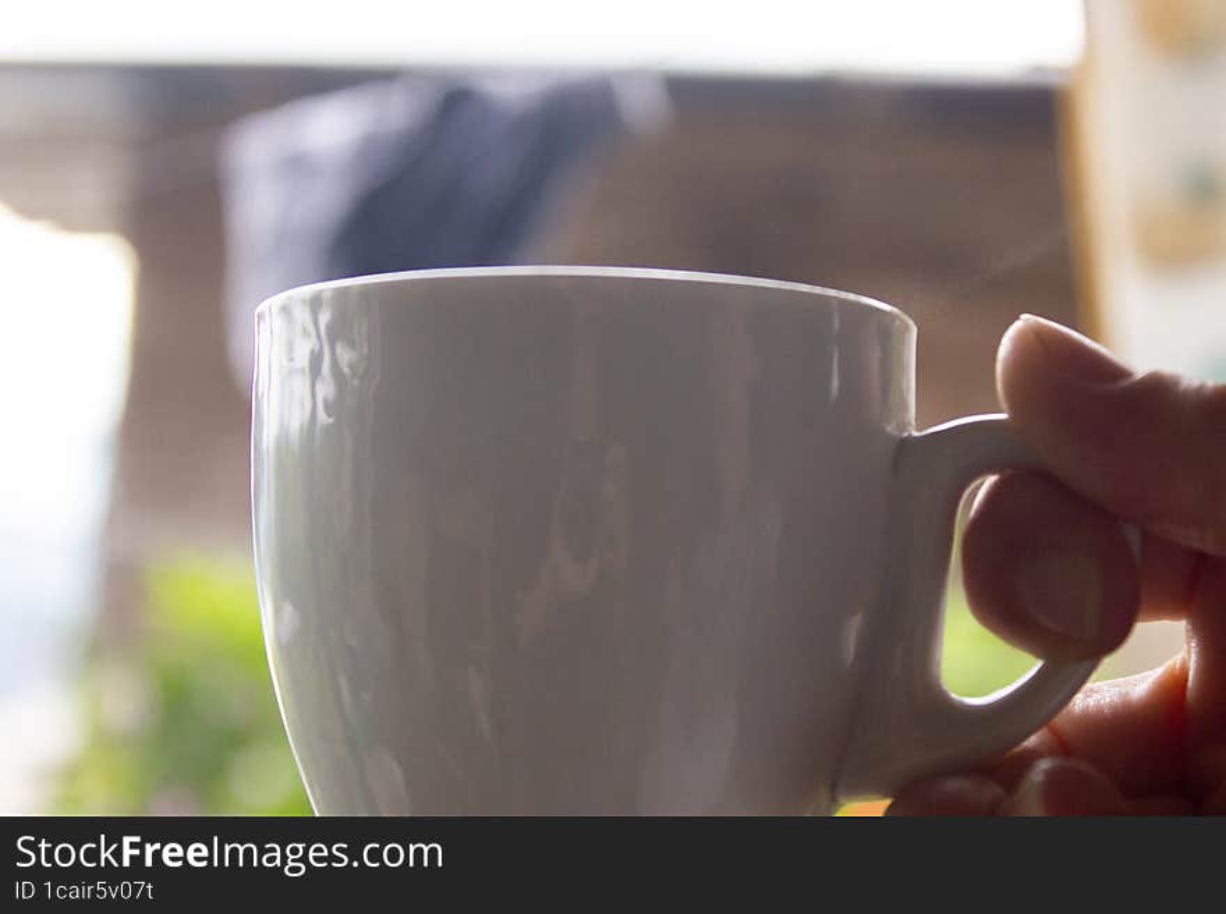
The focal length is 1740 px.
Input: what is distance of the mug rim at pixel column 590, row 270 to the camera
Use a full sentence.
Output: In camera coordinates, the mug rim at pixel column 590, row 270 has a depth of 19.1 cm.
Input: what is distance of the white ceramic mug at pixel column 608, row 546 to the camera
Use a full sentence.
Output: In camera coordinates, the white ceramic mug at pixel column 608, row 546 has a depth of 19.0 cm.
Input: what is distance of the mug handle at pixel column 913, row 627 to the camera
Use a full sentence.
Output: In camera coordinates, the mug handle at pixel column 913, row 627 has a depth of 21.5 cm.
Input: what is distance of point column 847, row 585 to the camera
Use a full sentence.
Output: In camera coordinates, point column 847, row 585 has a depth of 20.5 cm.
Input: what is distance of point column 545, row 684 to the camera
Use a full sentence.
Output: In camera coordinates, point column 545, row 684 has a depth of 19.2 cm.
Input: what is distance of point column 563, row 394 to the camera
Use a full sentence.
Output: In camera coordinates, point column 563, row 394 has a depth of 18.9 cm.
